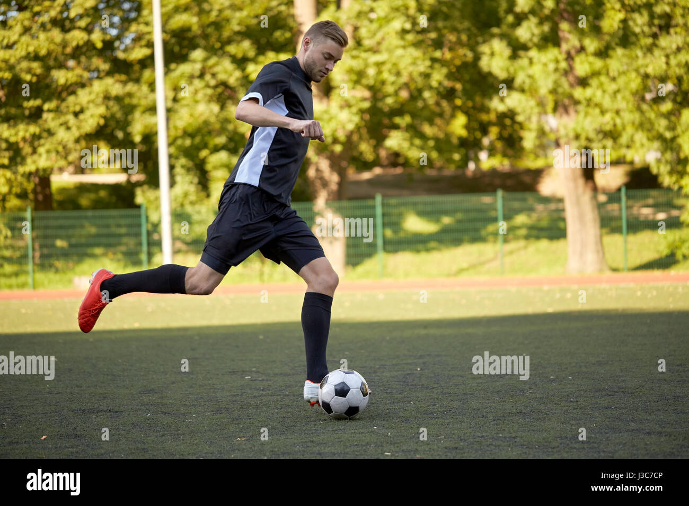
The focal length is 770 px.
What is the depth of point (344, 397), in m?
4.473
